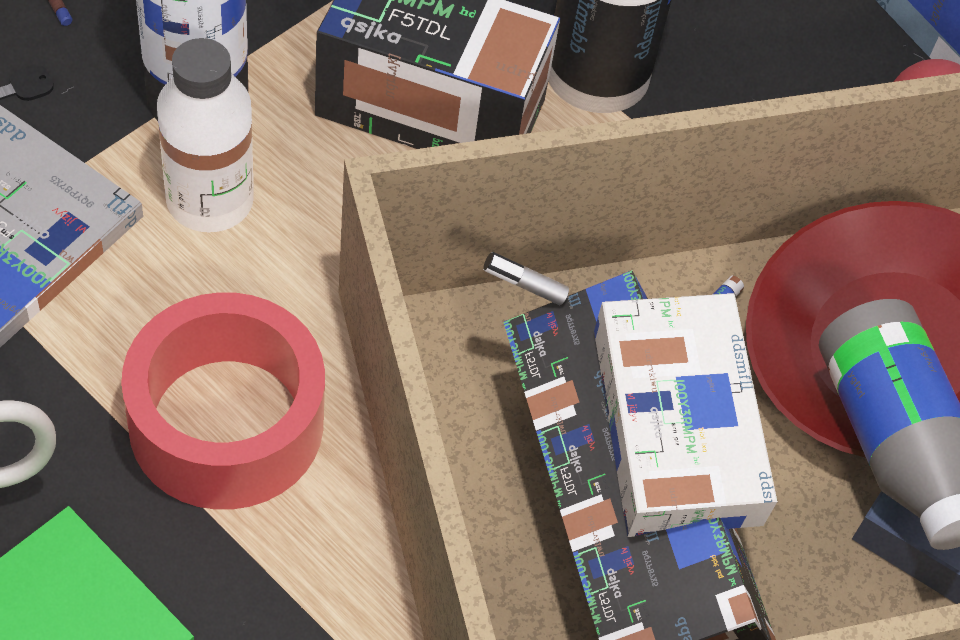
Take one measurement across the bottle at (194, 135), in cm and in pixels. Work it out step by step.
True size ≈ 4.8 cm
Edge pixels: (160, 137), (251, 132)
Size in the image = √((251 − 160)² + (137 − 132)²) = 91 px
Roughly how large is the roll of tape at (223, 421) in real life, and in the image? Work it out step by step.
True size ≈ 11.2 cm
Edge pixels: (223, 292), (223, 509)
Size in the image = 509 − 292 = 217 px
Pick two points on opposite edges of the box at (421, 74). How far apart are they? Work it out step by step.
True size ≈ 13.4 cm
Edge pixels: (316, 74), (549, 74)
Size in the image = 549 − 316 = 233 px
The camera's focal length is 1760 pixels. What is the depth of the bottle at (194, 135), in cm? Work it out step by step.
Depth = focal length × true size / size in the image = 1760 × 4.8 / 91 = 92.8 cm
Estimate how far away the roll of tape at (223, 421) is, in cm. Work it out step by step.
Depth = focal length × true size / size in the image = 1760 × 11.2 / 217 = 90.8 cm
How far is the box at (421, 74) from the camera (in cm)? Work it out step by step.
Depth = focal length × true size / size in the image = 1760 × 13.4 / 233 = 101.2 cm
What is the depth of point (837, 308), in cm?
97.3
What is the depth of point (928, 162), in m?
1.00
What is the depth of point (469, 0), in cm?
100.6
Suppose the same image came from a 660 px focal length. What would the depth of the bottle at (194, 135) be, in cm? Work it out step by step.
Depth = focal length × true size / size in the image = 660 × 4.8 / 91 = 34.8 cm
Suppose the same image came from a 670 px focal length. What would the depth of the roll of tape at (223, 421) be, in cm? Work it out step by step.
Depth = focal length × true size / size in the image = 670 × 11.2 / 217 = 34.6 cm
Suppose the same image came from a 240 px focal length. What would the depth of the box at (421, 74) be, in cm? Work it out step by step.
Depth = focal length × true size / size in the image = 240 × 13.4 / 233 = 13.8 cm
